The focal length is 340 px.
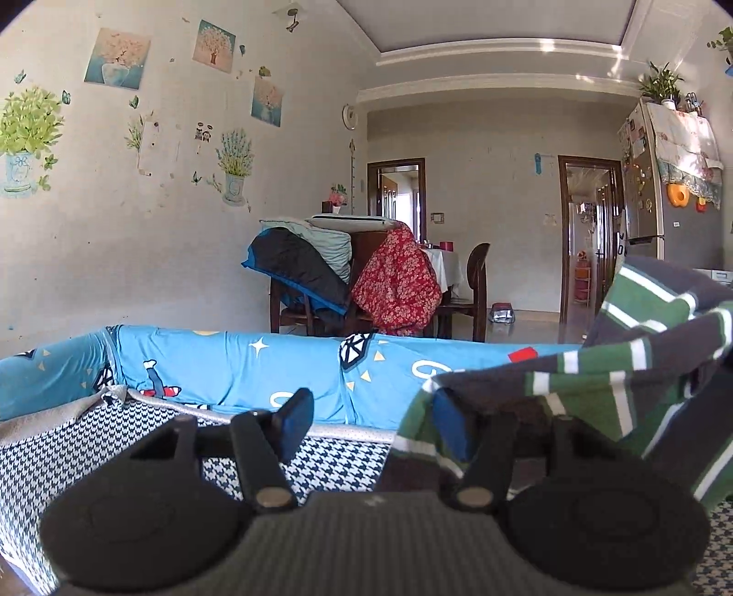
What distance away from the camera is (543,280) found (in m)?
3.83

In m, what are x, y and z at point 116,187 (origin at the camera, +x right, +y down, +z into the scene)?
(-1.098, -0.546, 1.066)

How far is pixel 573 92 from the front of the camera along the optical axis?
2.28 m

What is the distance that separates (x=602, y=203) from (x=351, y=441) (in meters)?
4.93

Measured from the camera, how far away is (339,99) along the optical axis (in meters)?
2.68

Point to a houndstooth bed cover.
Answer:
(92,459)

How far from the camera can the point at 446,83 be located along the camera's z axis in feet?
8.70

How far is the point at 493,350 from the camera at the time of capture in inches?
25.04

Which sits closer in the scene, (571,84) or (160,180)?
(160,180)

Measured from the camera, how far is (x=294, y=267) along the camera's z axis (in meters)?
1.67

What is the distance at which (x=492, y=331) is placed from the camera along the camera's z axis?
3.84 meters

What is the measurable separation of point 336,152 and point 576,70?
2.37 meters

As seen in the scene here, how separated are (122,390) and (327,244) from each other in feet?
3.93

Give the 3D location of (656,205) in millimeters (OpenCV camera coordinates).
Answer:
(1729, -676, 1469)

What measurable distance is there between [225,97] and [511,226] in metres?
3.45

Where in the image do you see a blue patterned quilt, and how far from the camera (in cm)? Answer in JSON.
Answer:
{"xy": [238, 367], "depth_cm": 70.5}

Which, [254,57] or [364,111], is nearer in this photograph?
[254,57]

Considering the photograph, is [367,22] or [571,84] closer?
[367,22]

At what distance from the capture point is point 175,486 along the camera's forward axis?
56 mm

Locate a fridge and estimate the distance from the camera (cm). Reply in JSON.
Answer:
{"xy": [651, 193], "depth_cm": 150.7}
